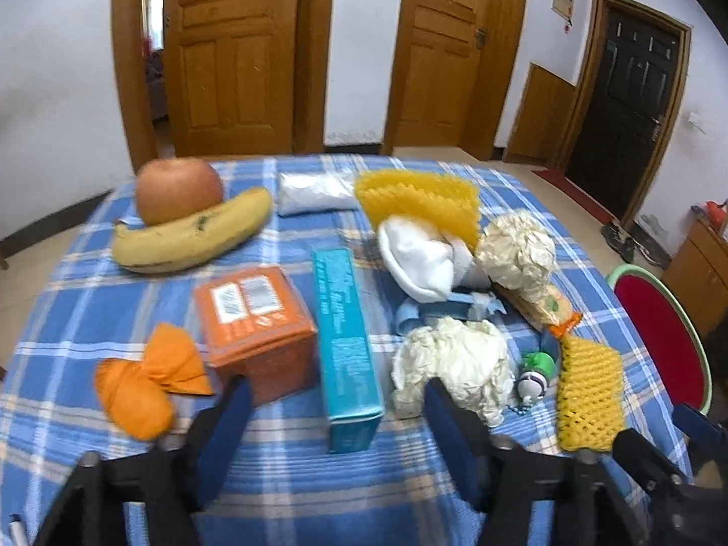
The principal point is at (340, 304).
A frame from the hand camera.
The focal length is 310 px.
Q: With axes x right, y down, z forward, give the vector in millimetres that goes from the camera to the banana.
A: (-103, -38, 186)
